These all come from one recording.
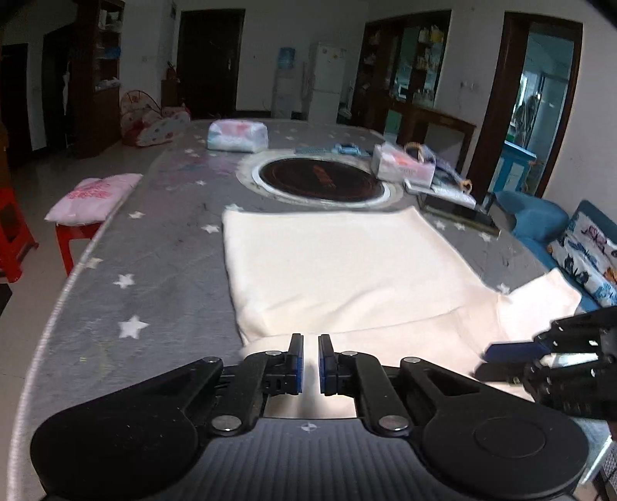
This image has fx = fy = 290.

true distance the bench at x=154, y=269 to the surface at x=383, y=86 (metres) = 4.8
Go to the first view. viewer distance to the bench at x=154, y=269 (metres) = 0.3
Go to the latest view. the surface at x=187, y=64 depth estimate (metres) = 3.3
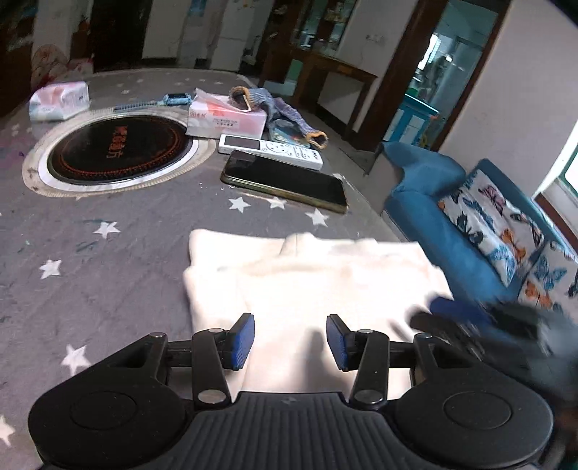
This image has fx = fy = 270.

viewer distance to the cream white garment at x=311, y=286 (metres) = 0.2
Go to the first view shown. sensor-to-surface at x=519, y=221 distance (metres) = 1.1
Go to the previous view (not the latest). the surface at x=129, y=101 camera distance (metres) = 2.8
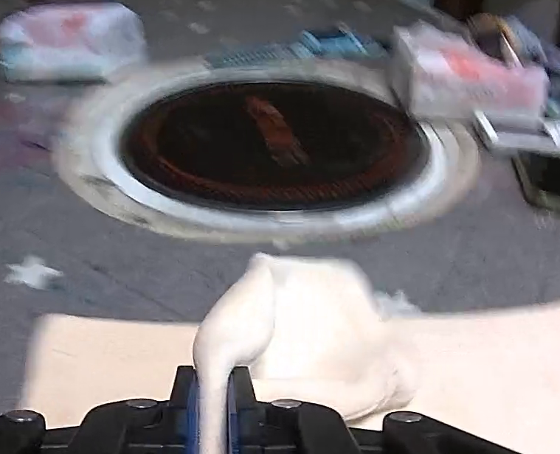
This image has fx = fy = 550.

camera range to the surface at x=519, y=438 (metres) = 0.2
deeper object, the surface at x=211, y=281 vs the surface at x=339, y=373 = surface at x=211, y=281
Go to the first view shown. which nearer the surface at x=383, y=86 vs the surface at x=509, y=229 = surface at x=509, y=229
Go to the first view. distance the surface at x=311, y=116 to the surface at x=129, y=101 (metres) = 2.8
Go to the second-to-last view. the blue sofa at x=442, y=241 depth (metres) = 1.0
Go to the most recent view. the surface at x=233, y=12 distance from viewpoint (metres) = 0.7
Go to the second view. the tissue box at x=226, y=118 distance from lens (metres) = 0.4
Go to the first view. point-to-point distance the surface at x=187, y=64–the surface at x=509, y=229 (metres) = 4.8
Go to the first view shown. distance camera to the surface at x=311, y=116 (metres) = 4.1
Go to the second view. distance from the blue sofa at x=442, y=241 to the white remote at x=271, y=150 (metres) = 1.0
